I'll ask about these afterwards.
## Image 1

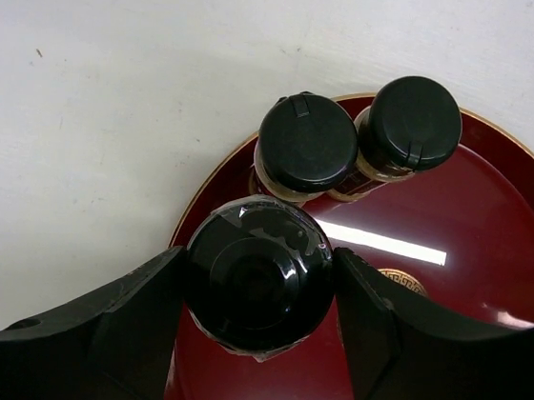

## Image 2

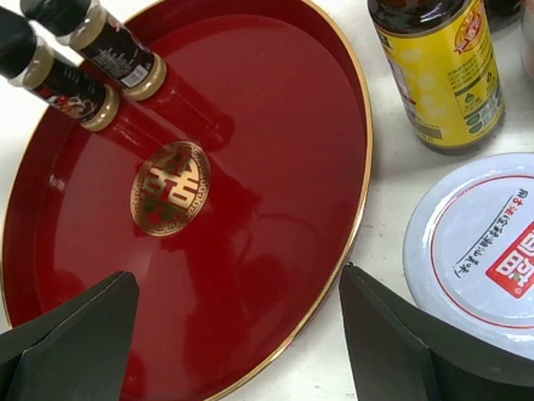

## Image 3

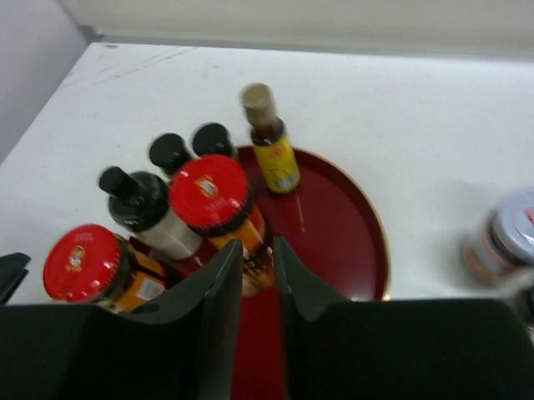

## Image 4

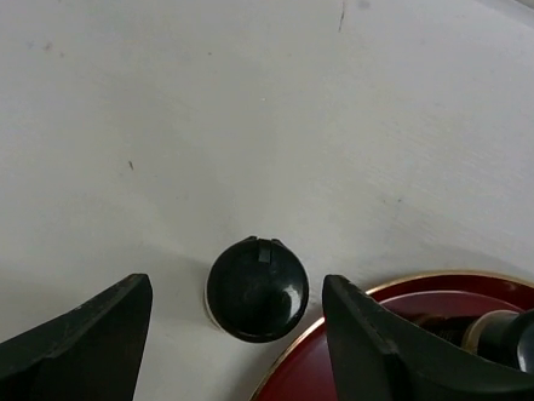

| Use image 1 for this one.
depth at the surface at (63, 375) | 0.062 m |
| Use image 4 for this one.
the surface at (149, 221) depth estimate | 0.288 m |
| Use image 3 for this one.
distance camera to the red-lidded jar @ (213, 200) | 0.261 m |
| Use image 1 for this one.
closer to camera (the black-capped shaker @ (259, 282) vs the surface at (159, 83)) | The black-capped shaker @ (259, 282) |
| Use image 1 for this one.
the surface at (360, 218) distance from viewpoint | 0.257 m |
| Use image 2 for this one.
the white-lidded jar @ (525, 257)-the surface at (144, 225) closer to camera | The white-lidded jar @ (525, 257) |
